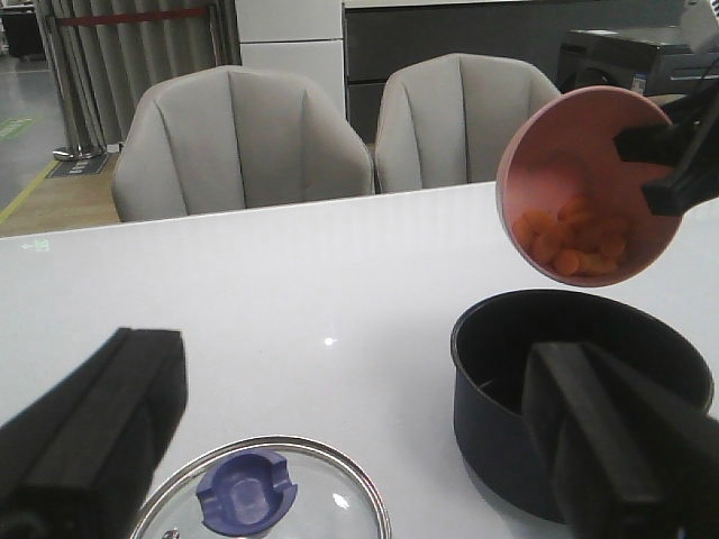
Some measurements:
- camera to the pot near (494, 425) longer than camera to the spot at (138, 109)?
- no
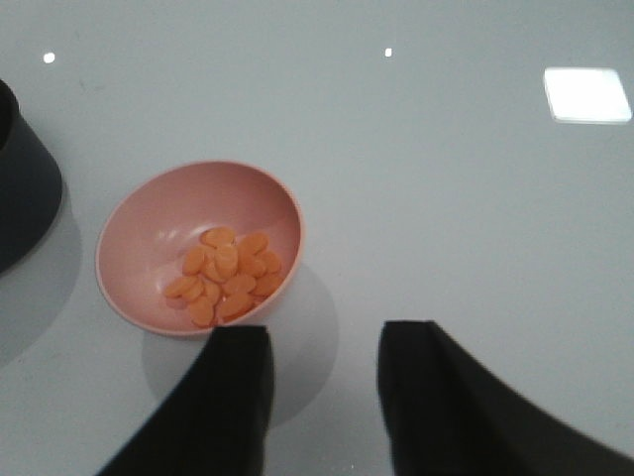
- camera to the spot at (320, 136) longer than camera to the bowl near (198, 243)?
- yes
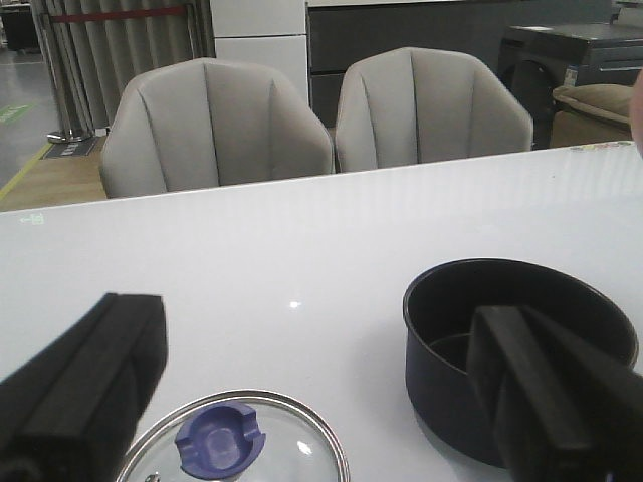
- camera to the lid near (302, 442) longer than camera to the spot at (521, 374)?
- yes
